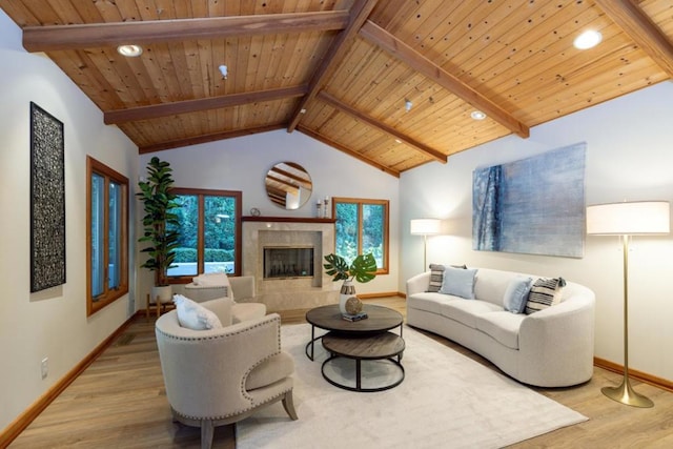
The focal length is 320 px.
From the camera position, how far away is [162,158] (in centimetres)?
524

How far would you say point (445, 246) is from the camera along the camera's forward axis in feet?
18.1

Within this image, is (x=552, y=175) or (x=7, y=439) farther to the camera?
(x=552, y=175)

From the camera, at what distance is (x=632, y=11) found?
7.39 feet

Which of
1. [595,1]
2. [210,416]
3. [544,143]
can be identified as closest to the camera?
[210,416]

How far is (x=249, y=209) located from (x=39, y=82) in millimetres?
3441

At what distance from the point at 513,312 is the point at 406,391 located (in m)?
1.55

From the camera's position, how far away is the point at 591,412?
2.39m

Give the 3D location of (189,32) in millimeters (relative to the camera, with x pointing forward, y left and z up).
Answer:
(2490, 1138, 1492)

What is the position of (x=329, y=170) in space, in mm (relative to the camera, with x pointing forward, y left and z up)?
(6203, 132, 1036)

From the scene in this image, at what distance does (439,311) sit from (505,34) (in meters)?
3.00

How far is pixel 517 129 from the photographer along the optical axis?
396 cm

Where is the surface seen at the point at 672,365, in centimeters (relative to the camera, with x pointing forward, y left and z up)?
(272, -285, -120)

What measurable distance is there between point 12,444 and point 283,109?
181 inches

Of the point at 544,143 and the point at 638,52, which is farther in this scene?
the point at 544,143

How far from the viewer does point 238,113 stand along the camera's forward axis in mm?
4719

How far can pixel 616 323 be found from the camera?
3150 millimetres

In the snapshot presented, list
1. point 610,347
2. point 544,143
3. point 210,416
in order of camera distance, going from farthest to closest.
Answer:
point 544,143 → point 610,347 → point 210,416

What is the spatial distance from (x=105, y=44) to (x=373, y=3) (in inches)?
81.2

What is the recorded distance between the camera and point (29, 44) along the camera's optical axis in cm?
219

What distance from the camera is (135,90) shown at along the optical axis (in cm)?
335

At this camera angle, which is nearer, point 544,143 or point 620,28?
point 620,28

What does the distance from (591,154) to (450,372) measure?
2674mm
